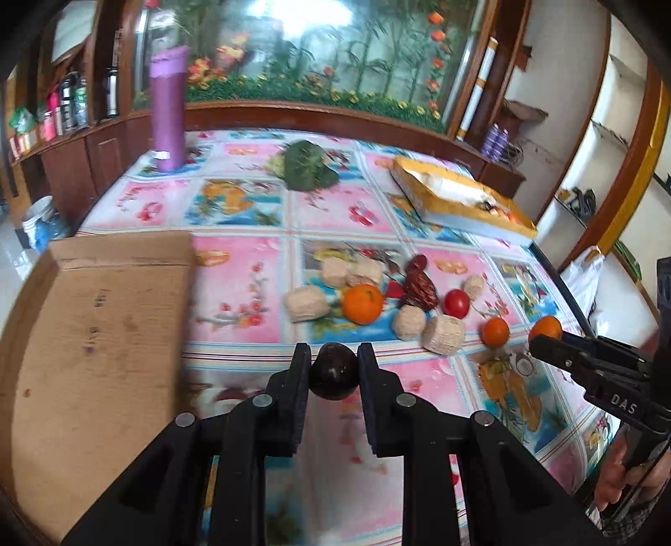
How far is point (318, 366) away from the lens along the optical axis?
11.3 centimetres

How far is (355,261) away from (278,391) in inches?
7.81

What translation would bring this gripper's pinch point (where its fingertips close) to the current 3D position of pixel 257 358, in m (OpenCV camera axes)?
(-0.057, 0.021, 0.049)

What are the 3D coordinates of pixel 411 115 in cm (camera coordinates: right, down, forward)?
(41.8, -90.8, 114.3)

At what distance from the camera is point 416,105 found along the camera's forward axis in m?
1.121

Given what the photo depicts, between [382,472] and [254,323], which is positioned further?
[254,323]

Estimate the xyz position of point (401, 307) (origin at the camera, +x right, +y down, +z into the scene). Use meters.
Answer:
(0.063, 0.023, 0.234)

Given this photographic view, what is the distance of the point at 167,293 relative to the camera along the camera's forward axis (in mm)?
193

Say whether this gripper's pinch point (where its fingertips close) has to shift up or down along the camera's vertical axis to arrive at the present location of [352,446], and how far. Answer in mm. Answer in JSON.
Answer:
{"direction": "down", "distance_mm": 75}

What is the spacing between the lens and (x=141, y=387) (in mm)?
133

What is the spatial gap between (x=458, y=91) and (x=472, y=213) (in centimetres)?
129.0

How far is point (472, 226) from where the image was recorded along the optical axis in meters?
0.370

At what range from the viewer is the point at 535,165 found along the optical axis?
116.7cm

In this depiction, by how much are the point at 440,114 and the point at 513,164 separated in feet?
1.982

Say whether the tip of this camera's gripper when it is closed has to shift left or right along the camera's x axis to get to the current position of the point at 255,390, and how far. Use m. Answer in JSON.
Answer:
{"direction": "left", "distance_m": 0.054}

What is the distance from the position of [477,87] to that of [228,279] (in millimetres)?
1754

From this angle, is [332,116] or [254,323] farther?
[332,116]

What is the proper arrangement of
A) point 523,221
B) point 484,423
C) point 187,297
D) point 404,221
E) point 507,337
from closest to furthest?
point 484,423, point 187,297, point 507,337, point 404,221, point 523,221

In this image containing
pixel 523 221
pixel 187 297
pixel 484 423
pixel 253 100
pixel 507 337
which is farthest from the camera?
pixel 253 100

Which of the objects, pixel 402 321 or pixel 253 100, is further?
pixel 253 100

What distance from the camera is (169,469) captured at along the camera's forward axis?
4.3 cm

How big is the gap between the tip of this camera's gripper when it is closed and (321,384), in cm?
2.4

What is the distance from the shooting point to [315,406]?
163 millimetres

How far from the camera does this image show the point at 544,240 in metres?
1.117

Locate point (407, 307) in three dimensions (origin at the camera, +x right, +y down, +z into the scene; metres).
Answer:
(0.062, 0.021, 0.214)

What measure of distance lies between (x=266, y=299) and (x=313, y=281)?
0.049m

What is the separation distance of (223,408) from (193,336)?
6.4 centimetres
